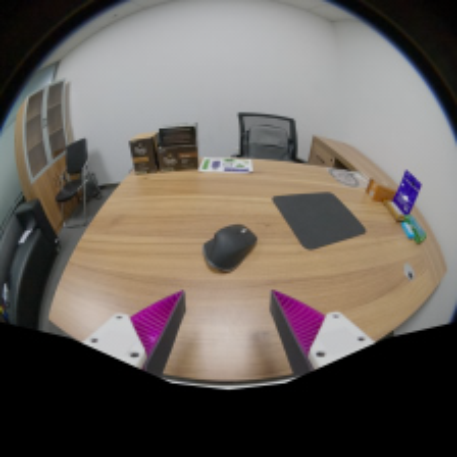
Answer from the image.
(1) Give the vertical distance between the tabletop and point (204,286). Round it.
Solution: ~0 cm
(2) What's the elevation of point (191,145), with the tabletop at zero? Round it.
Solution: ~10 cm
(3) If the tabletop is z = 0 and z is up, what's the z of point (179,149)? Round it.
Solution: ~9 cm
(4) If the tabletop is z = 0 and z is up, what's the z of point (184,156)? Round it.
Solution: ~6 cm
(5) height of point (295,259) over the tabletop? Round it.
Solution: ~0 cm
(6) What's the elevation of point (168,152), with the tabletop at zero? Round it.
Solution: ~8 cm
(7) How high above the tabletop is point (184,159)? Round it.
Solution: ~4 cm
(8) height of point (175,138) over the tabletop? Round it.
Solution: ~13 cm
